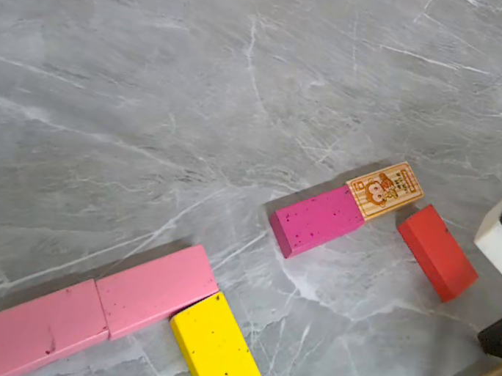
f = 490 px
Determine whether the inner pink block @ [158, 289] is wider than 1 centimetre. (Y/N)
Y
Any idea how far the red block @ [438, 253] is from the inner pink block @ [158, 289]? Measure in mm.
194 millimetres
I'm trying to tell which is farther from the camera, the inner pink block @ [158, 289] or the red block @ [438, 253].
the red block
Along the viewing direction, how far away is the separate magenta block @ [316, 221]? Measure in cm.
32.7 centimetres
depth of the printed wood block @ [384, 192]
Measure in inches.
14.2 inches
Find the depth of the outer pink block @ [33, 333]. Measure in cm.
23.9 centimetres
